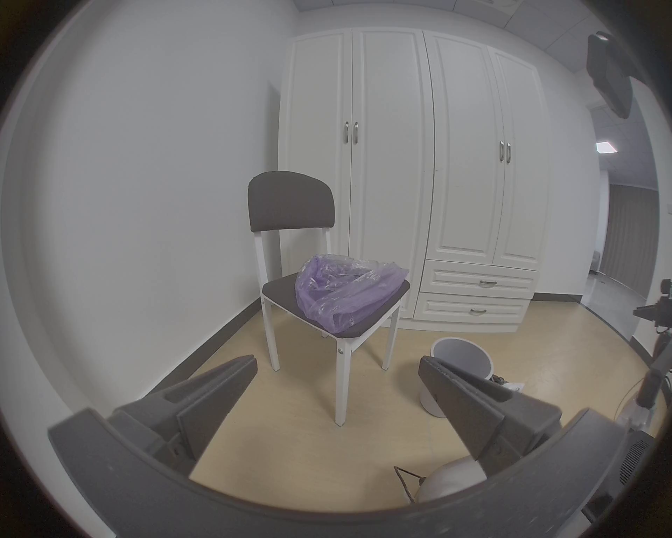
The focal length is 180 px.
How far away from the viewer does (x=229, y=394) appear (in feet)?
0.21

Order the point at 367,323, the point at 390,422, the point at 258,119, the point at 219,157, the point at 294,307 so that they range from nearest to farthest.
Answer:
the point at 367,323 < the point at 294,307 < the point at 390,422 < the point at 219,157 < the point at 258,119

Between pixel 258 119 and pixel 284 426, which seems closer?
pixel 284 426

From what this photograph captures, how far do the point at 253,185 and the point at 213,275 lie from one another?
1.799 ft

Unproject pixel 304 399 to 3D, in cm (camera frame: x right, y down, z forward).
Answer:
(-12.0, 49.9, 60.5)

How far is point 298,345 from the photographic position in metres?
0.90

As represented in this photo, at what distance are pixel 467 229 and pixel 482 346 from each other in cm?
67.2

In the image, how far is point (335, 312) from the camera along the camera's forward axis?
1.078 ft

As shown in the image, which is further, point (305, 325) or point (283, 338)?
point (305, 325)

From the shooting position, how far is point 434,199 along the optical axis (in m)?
0.77

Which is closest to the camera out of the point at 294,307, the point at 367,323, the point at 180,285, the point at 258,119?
the point at 367,323

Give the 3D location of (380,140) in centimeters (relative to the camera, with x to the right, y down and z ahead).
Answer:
(21.2, -61.4, 73.8)

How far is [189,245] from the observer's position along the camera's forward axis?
649 millimetres

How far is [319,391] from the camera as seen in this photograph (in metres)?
0.64

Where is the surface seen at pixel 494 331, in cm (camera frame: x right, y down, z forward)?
(103.3, 40.0, 90.4)

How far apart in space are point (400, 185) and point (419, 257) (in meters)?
0.37

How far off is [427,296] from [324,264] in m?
0.66

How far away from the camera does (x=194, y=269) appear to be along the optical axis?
684mm

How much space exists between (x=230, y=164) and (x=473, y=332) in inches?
67.57

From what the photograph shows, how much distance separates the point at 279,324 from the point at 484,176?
140.5 centimetres

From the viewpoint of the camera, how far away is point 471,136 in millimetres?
623

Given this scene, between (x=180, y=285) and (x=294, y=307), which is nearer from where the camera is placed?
(x=294, y=307)

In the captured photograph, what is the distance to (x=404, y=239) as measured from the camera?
0.87 meters
